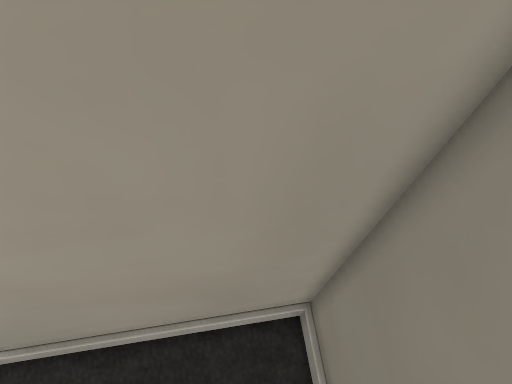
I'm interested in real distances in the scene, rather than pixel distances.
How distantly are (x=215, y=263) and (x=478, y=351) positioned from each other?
1.096 feet

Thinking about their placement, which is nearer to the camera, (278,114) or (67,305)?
(278,114)

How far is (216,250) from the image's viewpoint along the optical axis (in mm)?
549

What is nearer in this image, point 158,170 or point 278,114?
point 278,114

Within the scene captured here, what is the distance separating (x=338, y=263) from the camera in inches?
28.62

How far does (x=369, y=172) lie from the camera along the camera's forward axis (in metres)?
0.404

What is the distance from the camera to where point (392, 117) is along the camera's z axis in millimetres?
320

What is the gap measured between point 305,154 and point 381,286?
0.288 meters

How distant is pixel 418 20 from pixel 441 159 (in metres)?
0.179

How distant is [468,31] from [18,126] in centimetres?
25.5

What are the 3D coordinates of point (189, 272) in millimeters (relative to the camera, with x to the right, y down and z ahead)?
(-91, 110, 625)

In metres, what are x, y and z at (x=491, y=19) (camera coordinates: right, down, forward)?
(0.124, -0.091, 0.240)

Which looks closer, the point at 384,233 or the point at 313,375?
the point at 384,233

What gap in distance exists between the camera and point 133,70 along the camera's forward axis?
231 mm

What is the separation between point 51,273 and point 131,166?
0.274m

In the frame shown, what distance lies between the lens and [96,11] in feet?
0.635

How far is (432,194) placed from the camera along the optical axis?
407 mm

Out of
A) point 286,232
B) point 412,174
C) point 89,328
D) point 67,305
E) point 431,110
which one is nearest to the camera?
point 431,110

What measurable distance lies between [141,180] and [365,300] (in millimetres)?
412

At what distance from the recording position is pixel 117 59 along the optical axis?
222mm

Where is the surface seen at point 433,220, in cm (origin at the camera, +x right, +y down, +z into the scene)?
(16.0, 2.6, 41.2)

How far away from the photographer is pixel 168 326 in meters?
1.007

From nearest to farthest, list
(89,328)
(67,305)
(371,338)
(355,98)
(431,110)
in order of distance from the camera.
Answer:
(355,98), (431,110), (371,338), (67,305), (89,328)
